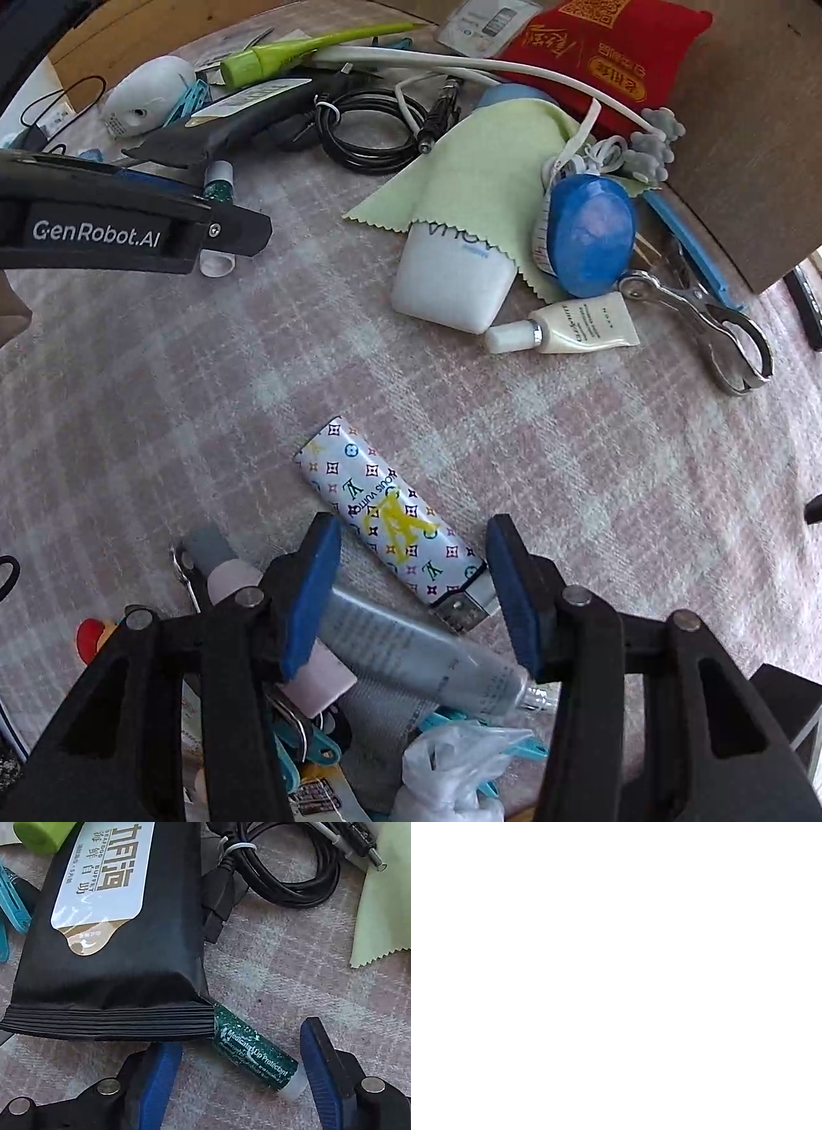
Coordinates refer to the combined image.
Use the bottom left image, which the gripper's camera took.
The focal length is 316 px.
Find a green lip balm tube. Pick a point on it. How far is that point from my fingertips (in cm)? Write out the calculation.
Where the fingertips would meet: at (241, 1022), depth ≈ 13.1 cm
Green lip balm tube: at (256, 1051), depth ≈ 11.0 cm
Ahead = object depth - fingertip depth = 11.0 - 13.1 = -2.1 cm
Right of the fingertips ≈ 0.5 cm
Down from the fingertips ≈ 0.6 cm
Straight-line distance = √(ahead² + right² + down²) = √((-2.1)² + 0.5² + 0.6²) = 2.2 cm
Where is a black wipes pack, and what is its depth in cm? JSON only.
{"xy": [115, 913], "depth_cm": 10.4}
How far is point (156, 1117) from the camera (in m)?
0.08
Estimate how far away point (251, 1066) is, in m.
0.11
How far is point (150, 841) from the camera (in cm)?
12.0
